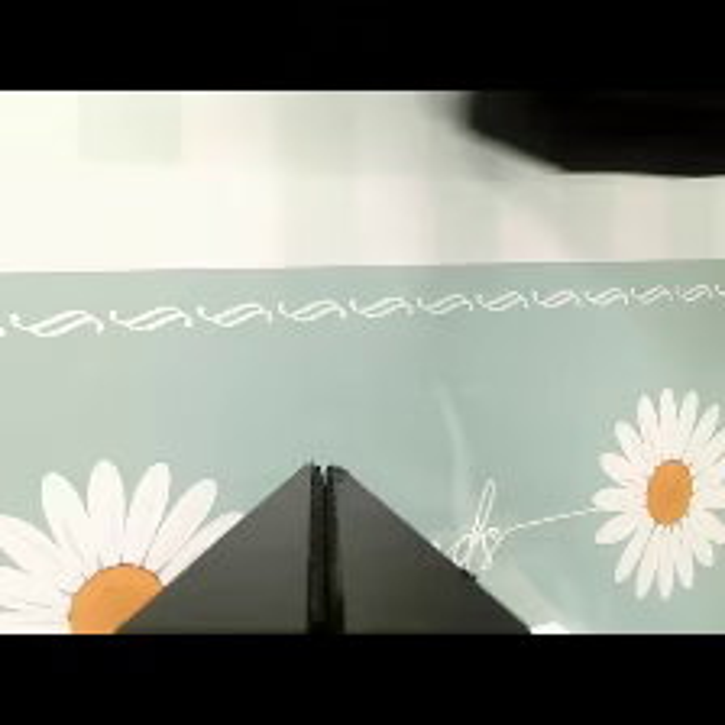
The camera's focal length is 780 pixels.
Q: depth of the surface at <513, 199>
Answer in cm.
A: Close to 37.9 cm.
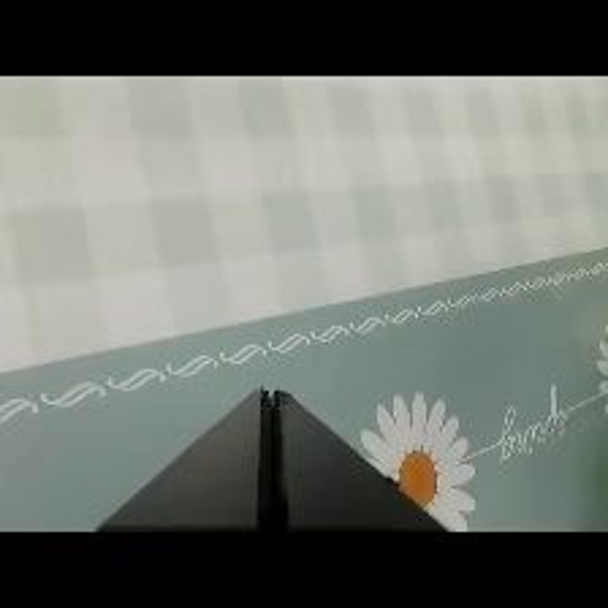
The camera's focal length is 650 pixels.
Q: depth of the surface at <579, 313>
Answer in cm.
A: Close to 59.6 cm.
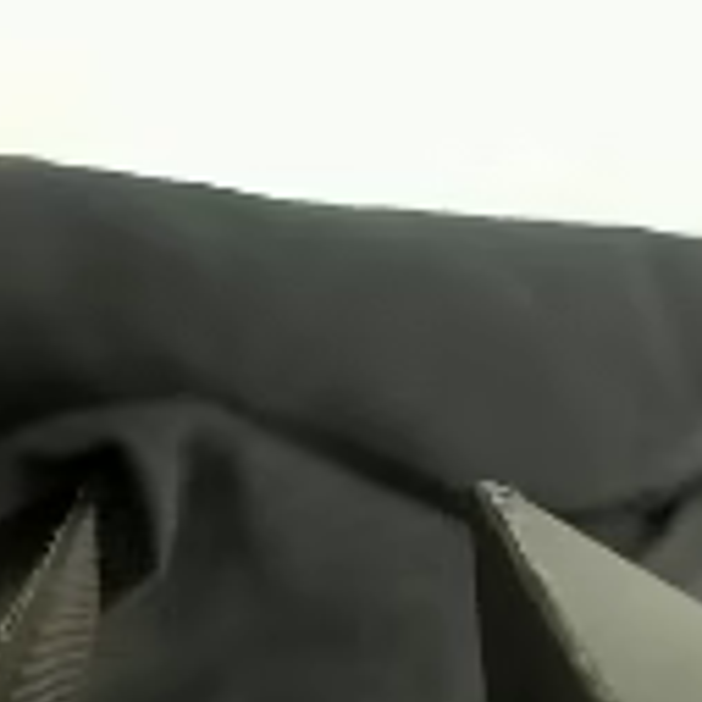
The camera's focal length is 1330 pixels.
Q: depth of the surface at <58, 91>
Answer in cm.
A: Close to 19.3 cm.
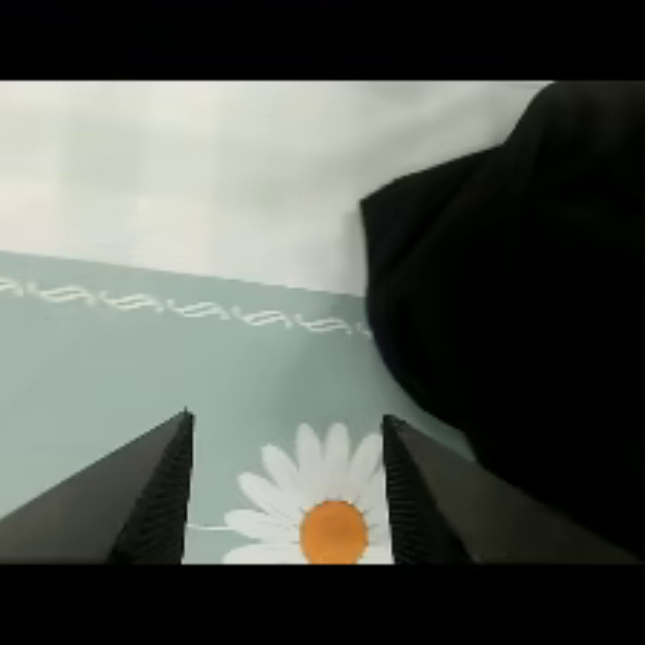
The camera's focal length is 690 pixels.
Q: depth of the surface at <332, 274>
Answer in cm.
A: Close to 38.7 cm.
